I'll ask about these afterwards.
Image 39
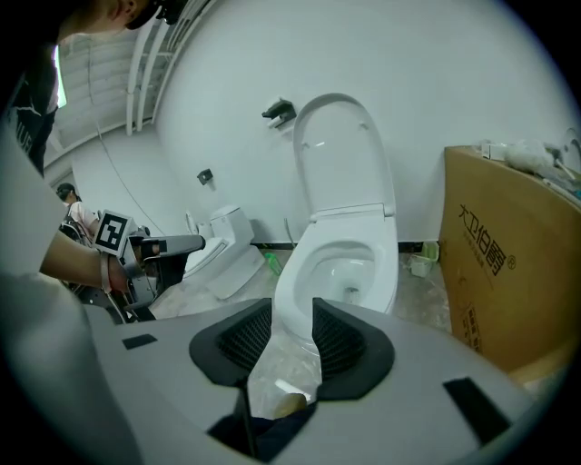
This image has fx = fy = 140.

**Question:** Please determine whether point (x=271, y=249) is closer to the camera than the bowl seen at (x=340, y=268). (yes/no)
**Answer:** no

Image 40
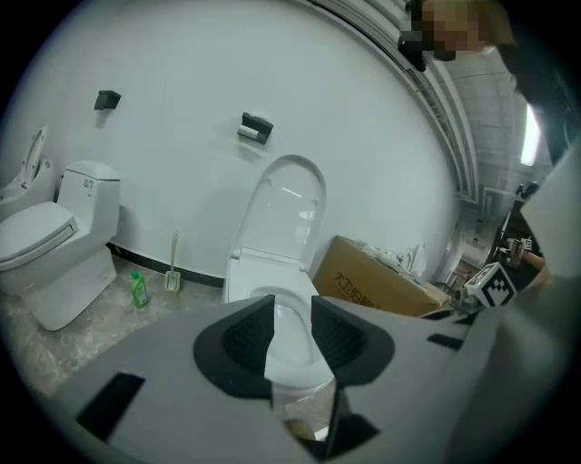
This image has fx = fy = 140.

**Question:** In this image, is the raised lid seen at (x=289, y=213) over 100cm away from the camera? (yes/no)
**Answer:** no

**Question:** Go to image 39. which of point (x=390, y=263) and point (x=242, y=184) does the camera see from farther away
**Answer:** point (x=242, y=184)

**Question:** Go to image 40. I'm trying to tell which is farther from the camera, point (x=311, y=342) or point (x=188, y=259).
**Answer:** point (x=188, y=259)

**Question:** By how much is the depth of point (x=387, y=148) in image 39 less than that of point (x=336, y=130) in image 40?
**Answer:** 23.0cm

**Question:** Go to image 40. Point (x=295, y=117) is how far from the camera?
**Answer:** 68.9cm

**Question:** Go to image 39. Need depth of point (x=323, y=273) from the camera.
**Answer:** 57.1cm

